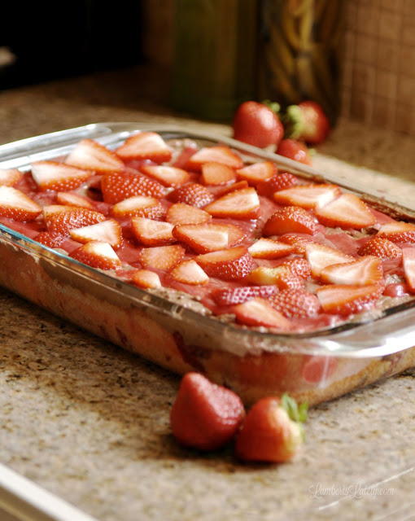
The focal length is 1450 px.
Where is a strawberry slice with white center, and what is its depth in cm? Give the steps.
Position in the image: (208, 236)
Edges: (172, 234), (243, 236)
Span in pixels = sqrt((243 - 172)^2 + (236 - 234)^2) = 71 px
Physical span: about 4.0 cm
Depth = focal length * physical span / span in pixels = 1450 * 4.0 / 71 = 81.7 cm
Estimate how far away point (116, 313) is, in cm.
75.3
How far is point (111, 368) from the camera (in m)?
0.771
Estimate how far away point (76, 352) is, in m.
0.787
